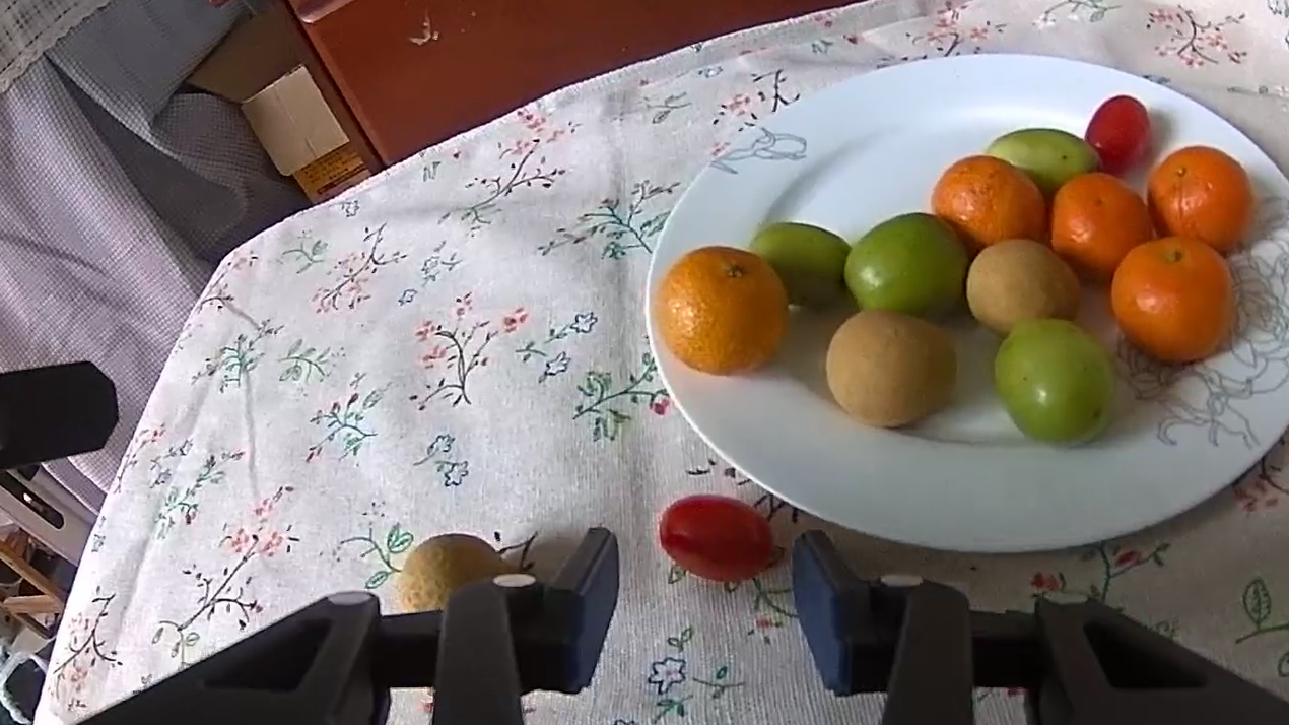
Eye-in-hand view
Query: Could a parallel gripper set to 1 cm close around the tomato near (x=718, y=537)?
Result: No.
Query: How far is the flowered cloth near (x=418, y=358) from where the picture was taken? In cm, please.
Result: 27
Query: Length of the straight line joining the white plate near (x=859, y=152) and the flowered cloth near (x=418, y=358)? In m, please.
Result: 0.18
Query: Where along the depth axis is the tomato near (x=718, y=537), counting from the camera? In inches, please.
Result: 7
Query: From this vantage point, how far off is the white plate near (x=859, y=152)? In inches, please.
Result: 10
